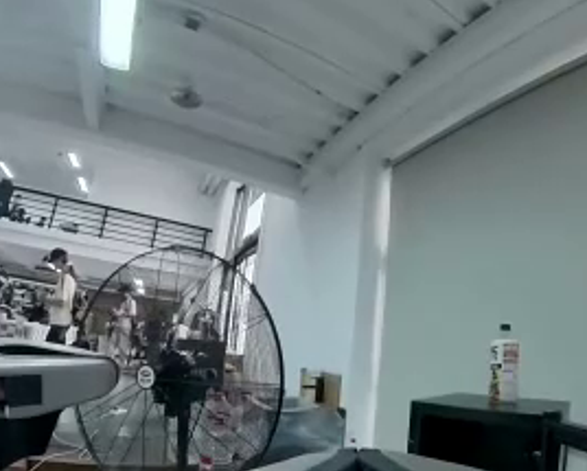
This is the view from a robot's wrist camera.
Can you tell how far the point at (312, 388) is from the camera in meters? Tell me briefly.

It's roughly 1.93 m from the lens.

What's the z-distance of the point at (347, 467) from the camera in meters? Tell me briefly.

0.09 m.

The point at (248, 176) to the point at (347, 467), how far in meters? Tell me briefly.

About 2.85 m.

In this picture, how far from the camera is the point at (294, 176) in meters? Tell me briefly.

3.01 m or so.

